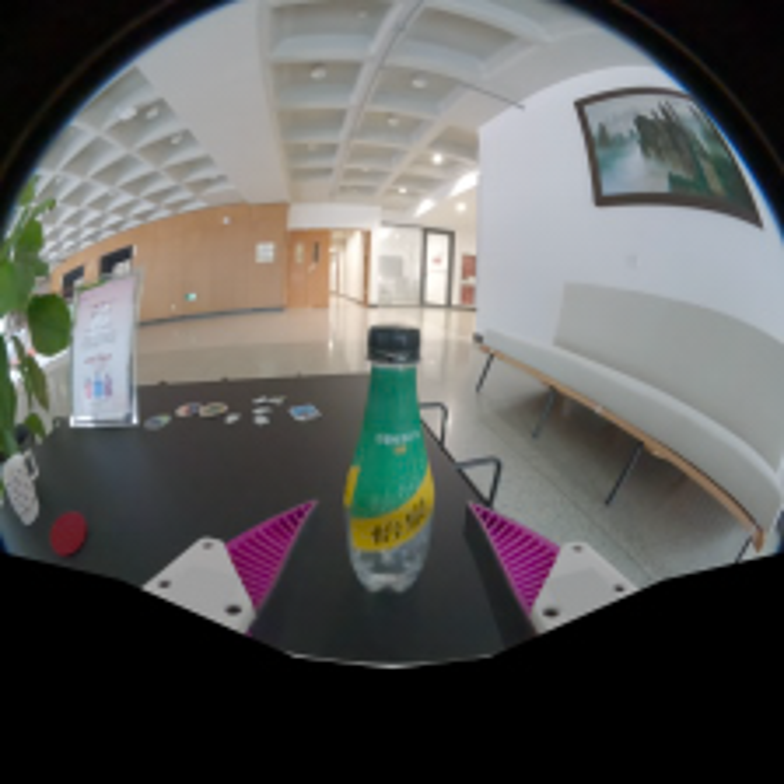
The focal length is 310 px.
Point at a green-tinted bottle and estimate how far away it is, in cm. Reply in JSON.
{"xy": [390, 495], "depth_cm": 17.8}
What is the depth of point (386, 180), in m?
5.20
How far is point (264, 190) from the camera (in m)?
5.10
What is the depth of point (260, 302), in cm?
677.6
